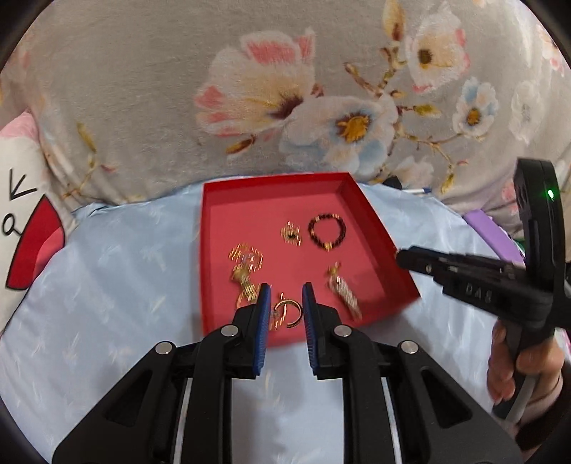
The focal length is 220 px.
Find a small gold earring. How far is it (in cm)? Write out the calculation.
Position in the image: (291, 234)
Endpoints: (283, 226), (301, 242)
Apparent span = √((301 - 283)² + (242 - 226)²) = 24 px
True span ≈ 3.7 cm
Distance = focal length × true span / apparent span = 220 × 3.7 / 24 = 33.9 cm
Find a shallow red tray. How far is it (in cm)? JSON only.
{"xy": [221, 228], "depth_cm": 32.3}
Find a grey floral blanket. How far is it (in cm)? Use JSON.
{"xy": [249, 89], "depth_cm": 27.0}
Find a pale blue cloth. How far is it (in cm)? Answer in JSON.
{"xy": [106, 285], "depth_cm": 22.7}
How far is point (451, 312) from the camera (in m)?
0.259
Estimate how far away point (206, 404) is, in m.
0.041
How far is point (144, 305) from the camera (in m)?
0.228
